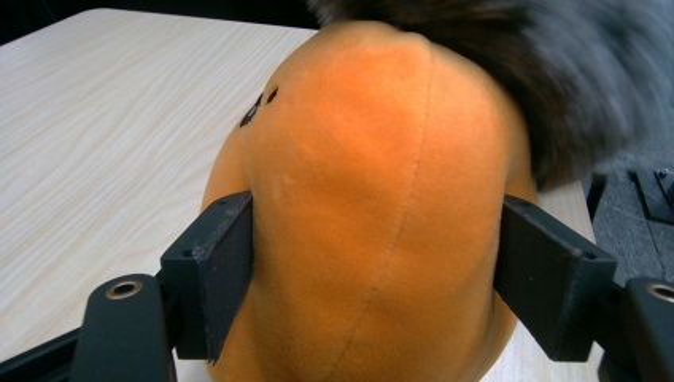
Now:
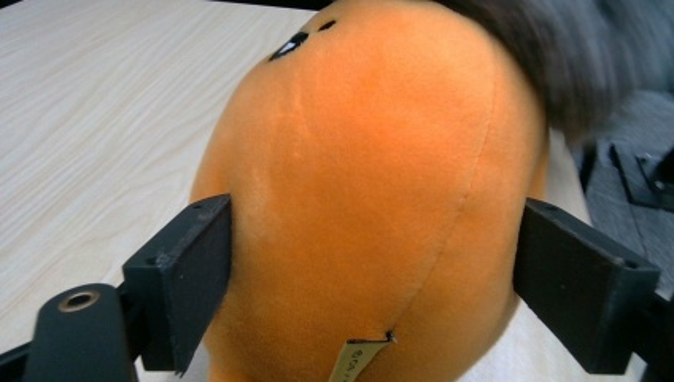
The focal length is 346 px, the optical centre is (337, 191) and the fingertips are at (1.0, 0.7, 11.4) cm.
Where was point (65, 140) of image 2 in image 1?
[105, 157]
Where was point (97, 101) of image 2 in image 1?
[133, 119]
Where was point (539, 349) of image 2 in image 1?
[544, 370]
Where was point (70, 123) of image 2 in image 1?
[109, 141]
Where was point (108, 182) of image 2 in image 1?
[145, 199]
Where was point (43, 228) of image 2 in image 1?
[88, 241]
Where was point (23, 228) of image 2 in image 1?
[70, 240]
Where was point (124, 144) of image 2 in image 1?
[158, 162]
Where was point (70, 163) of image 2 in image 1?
[110, 179]
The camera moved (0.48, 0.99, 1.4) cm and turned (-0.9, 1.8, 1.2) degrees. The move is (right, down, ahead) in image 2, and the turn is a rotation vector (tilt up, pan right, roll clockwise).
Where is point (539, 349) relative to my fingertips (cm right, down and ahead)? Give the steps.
In image 1: (544, 370)
Lens distortion: small
Without the rotation = (544, 370) rotated by (0.9, -1.8, -1.2) degrees = (532, 356)
Parallax in x = 532 - 539 = -7 px, too small to triangulate
Estimated depth ≈ 13.9 cm
Right of the camera = (x - centre x) * depth / focal length = (539 - 337) * 13.9 / 346 = 8.1 cm
Down from the camera = (y - centre y) * depth / focal length = (349 - 191) * 13.9 / 346 = 6.3 cm
Offset = (right, down, depth) - fingertips = (8.1, 6.3, 13.9) - (1.0, 0.7, 11.4) = (7.1, 5.6, 2.5) cm
Between the fingers? no
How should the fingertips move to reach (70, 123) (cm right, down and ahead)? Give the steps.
In image 1: (109, 141)
Lens distortion: small
Without the rotation = (109, 141) rotated by (0.9, -1.8, -1.2) degrees = (91, 139)
Parallax in x = 91 - 70 = 21 px
Pixels from centre = 91 - 337 = -246 px
Depth = (focal length * move right - pixels from centre * move ahead) / parallax = (346 * 0.48 - (-246) * 1.4) / 21 = (166.08 - (-344.4)) / 21 = 510.48 / 21 = 24.3 cm
Right of the camera ≈ -18.9 cm
Down from the camera ≈ -4.8 cm
Offset = (right, down, depth) - fingertips = (-18.9, -4.8, 24.3) - (1.0, 0.7, 11.4) = (-19.9, -5.5, 12.9) cm
Between the fingers? no
